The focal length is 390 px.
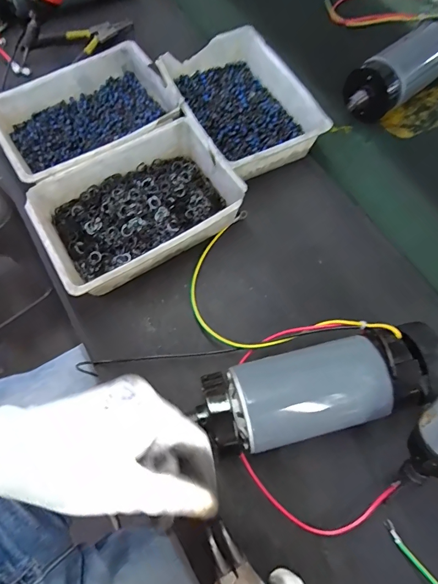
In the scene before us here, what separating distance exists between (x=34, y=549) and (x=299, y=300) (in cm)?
40.6

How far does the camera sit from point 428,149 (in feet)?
1.730

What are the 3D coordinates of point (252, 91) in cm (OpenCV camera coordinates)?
(4.5, -27.1, 52.6)

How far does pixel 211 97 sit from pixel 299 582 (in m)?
0.539

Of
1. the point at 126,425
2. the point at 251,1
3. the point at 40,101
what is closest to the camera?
the point at 126,425

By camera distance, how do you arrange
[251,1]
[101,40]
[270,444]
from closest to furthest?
[270,444]
[101,40]
[251,1]

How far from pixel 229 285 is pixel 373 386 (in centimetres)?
17.7

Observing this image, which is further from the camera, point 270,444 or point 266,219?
point 266,219

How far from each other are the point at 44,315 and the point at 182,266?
30.58 inches

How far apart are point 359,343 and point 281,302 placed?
0.106m

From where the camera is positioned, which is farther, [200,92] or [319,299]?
[200,92]

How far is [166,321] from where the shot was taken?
0.405 m

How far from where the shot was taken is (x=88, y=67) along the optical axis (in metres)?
0.500

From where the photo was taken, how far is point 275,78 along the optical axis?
521 mm

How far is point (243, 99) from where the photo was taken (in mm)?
521

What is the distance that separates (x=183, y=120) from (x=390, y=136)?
289 mm

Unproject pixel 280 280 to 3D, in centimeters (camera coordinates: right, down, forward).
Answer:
(6.7, -1.3, 42.5)

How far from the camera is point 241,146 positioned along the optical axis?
495mm

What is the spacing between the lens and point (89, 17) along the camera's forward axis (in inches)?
23.83

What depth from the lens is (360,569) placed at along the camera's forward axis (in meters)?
0.317

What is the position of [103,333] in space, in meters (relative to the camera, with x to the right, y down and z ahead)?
(-0.117, 0.042, 0.394)

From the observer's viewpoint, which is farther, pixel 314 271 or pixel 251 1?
pixel 251 1

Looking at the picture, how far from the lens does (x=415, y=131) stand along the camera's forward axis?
54.4cm
